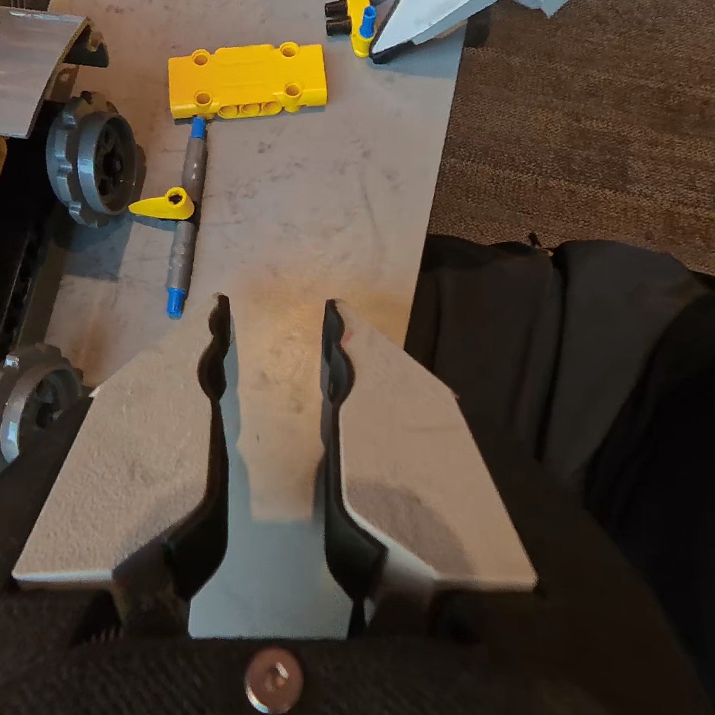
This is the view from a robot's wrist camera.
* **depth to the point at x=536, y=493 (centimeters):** 8
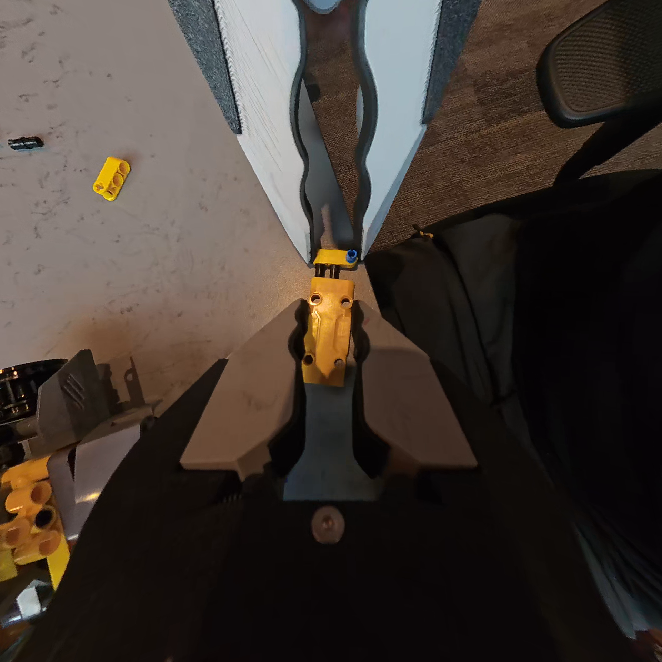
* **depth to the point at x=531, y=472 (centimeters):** 6
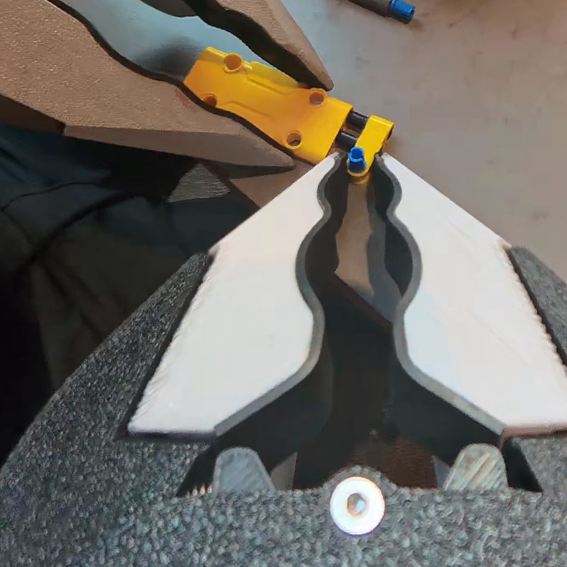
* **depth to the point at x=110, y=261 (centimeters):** 28
